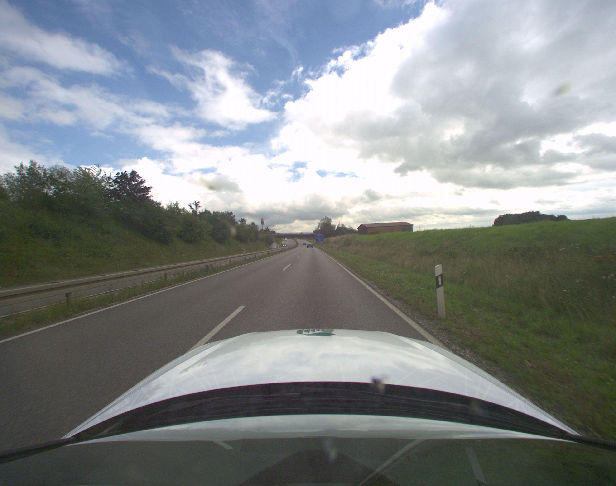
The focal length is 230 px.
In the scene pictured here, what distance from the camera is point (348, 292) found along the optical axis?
23.2 feet

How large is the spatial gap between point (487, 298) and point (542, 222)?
22.0ft

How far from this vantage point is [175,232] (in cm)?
3533

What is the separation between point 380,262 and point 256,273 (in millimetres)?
9421

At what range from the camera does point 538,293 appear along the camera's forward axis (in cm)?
574

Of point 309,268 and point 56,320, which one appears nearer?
point 56,320

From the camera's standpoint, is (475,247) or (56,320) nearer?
(56,320)

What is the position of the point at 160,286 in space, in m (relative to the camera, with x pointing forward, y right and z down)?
(9.40, -6.19, 1.81)

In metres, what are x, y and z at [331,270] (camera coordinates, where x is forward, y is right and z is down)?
(13.03, 1.10, 1.59)

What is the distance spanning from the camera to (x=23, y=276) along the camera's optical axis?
15513 millimetres

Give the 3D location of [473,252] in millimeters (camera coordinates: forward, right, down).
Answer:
(10639, 7446, 513)

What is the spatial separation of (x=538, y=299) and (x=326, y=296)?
530 centimetres

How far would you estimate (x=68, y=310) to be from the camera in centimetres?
582

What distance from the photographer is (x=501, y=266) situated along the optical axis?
816 centimetres

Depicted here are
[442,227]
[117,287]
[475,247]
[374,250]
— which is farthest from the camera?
[374,250]

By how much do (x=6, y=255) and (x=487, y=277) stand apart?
28635 mm

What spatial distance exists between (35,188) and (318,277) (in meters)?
32.8

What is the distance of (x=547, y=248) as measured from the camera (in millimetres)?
7738

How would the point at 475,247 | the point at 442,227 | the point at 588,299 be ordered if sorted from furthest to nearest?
the point at 442,227
the point at 475,247
the point at 588,299

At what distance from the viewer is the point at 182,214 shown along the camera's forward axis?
48057mm

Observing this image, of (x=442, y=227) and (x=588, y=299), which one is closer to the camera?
(x=588, y=299)

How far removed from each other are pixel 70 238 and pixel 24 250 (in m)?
5.27

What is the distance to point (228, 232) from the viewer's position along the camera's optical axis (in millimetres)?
61683
